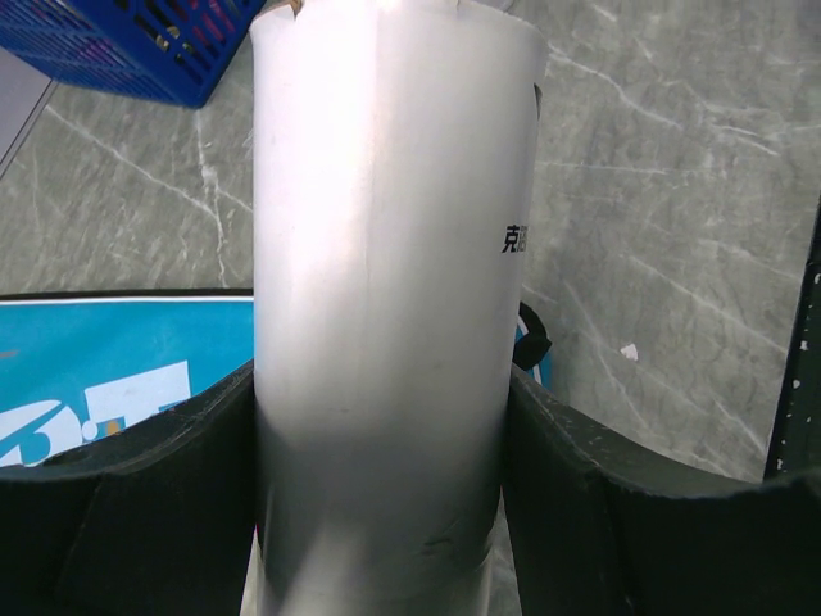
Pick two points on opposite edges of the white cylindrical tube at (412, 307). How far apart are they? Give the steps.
True size ≈ 5.5 cm
Edge pixels: (255, 307), (516, 307)
Size in the image = 516 - 255 = 261 px
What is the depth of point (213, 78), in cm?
45.8
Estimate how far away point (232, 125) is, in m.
0.441
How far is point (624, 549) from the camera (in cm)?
6.1
